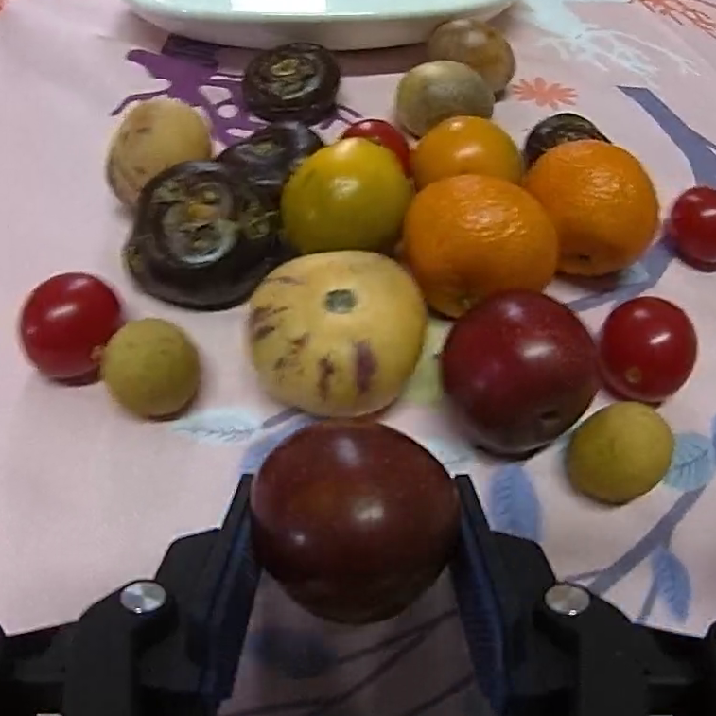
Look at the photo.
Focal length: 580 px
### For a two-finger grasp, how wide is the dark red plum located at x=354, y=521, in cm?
3.5

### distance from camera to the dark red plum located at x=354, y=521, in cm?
9.0

